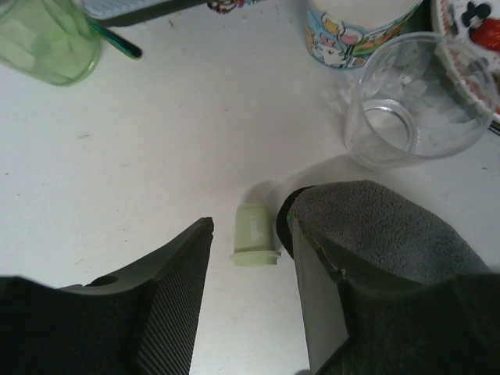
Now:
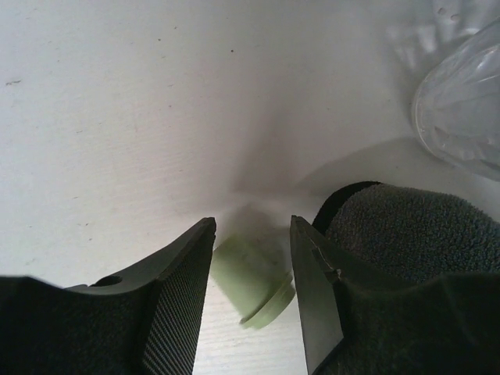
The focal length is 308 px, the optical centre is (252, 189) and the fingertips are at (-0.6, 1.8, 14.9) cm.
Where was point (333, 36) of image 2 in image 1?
[288, 98]
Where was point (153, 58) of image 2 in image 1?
[176, 117]
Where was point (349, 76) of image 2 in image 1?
[301, 120]
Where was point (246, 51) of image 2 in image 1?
[235, 110]
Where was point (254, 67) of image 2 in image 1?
[240, 119]
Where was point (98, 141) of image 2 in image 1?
[137, 169]
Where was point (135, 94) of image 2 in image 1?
[163, 139]
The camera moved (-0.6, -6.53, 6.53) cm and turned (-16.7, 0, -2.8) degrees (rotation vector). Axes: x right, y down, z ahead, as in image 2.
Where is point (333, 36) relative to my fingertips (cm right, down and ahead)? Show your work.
Same point in image 1: (288, 98)
Lens distortion: small
With the camera's turn undone = (288, 98) rotated by (16.7, 0, 2.8) degrees = (301, -10)
Shift in y = -10 - 36 = -46 px
Pixels from centre = -10 - 189 = -199 px
Depth = (focal length · move down - pixels from centre · move ahead) / shift = (308 · (-6.53) - (-199) · 6.53) / (-46) = (-2011.24 - (-1299.47)) / (-46) = -711.77 / (-46) = 15.5 cm
Right of the camera = (x - centre x) · depth / focal length = (333 - 252) · 15.5 / 308 = 4.1 cm
Down from the camera = (y - centre y) · depth / focal length = (36 - 189) · 15.5 / 308 = -7.7 cm
From the fingertips = (right, down, depth) - fingertips = (4.1, -7.7, 15.5) - (-0.6, 1.8, 14.9) = (4.7, -9.5, 0.6) cm
If I closed now, would that point be between the fingertips? no
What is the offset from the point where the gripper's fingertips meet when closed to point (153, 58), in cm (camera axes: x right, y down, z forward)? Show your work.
Same point in image 1: (176, 117)
Lens distortion: small
With the camera's turn undone = (176, 117) rotated by (16.7, 0, 2.8) degrees = (173, 8)
Shift in y = 8 - 58 = -50 px
Pixels from centre = 8 - 189 = -181 px
Depth = (focal length · move down - pixels from centre · move ahead) / shift = (308 · (-6.53) - (-181) · 6.53) / (-50) = (-2011.24 - (-1181.93)) / (-50) = -829.31 / (-50) = 16.6 cm
Right of the camera = (x - centre x) · depth / focal length = (153 - 252) · 16.6 / 308 = -5.3 cm
Down from the camera = (y - centre y) · depth / focal length = (58 - 189) · 16.6 / 308 = -7.1 cm
From the fingertips = (right, down, depth) - fingertips = (-5.3, -7.1, 16.6) - (-0.6, 1.8, 14.9) = (-4.7, -8.9, 1.7) cm
If I closed now, would that point be between the fingertips? no
